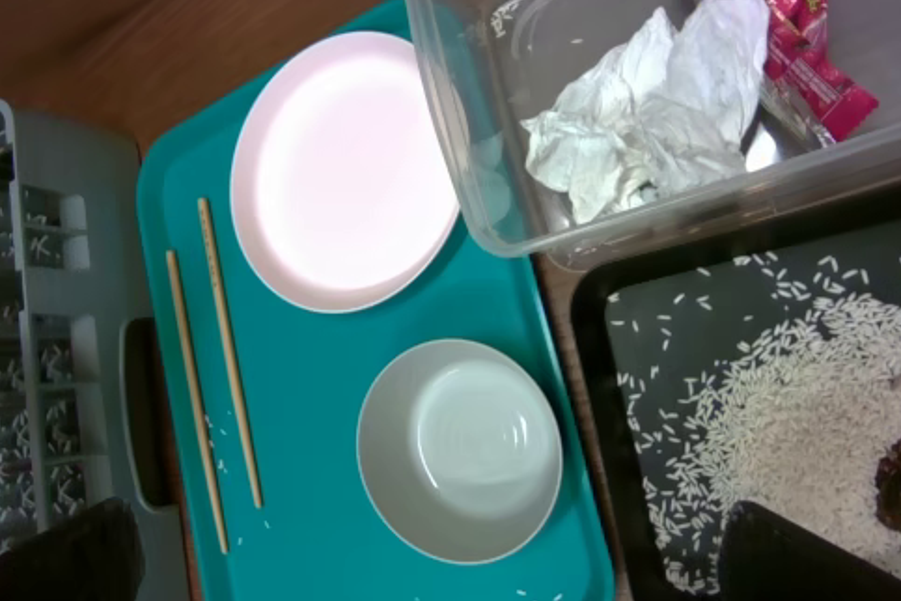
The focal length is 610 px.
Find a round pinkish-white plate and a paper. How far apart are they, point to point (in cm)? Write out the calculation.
Round pinkish-white plate: pixel (344, 200), depth ≈ 41.3 cm
Paper: pixel (659, 107), depth ≈ 28.5 cm
Gap across the image ≈ 16.7 cm
Depth gap = 41.3 - 28.5 = 12.8 cm
Total distance = √(gap across the image² + depth gap²) = √(16.7² + 12.8²) = 21.0 cm
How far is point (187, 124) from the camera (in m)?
0.474
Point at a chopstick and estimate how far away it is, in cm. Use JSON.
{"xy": [202, 202], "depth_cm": 47.5}
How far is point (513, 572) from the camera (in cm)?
35.0
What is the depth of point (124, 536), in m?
0.092
